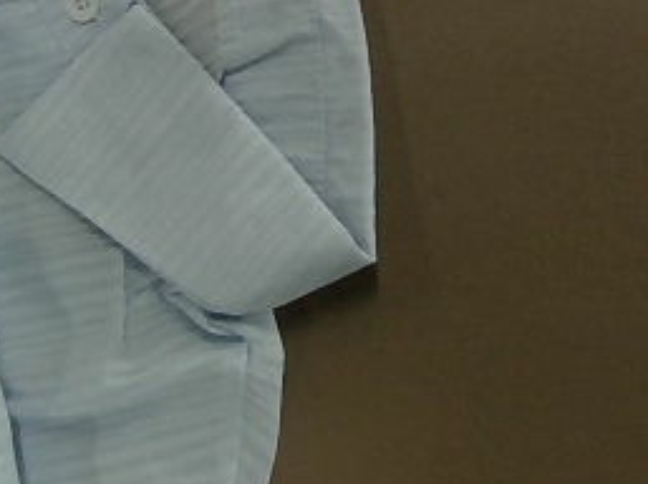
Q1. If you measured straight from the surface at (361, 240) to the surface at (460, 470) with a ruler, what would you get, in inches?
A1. 2.6 in

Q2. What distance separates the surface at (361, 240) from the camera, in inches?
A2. 12.7 in

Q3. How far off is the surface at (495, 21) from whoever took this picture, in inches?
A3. 12.6 in

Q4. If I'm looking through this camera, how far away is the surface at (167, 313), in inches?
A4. 13.2 in

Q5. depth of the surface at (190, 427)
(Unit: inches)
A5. 13.0 in

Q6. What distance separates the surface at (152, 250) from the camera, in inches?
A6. 13.3 in

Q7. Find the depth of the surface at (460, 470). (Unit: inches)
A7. 12.4 in

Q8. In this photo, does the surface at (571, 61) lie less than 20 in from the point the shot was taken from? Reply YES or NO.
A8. YES

